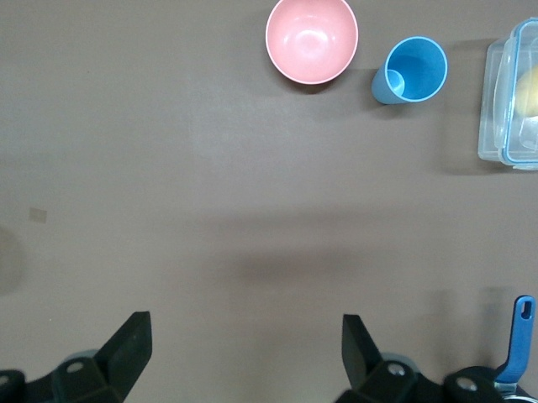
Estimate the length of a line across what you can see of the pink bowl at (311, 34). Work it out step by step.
Actual size ~ 13.4 cm
Edges: (266, 41), (357, 41)
Size in pixels = 357 - 266 = 91 px
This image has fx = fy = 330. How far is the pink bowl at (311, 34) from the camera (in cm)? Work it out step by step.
Depth = focal length * actual size / size in pixels = 330 * 13.4 / 91 = 48.6 cm
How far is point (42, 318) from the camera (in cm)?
58.6
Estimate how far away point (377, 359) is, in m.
0.114
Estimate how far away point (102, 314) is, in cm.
58.4
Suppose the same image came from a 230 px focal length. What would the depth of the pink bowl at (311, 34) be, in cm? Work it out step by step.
Depth = focal length * actual size / size in pixels = 230 * 13.4 / 91 = 33.9 cm
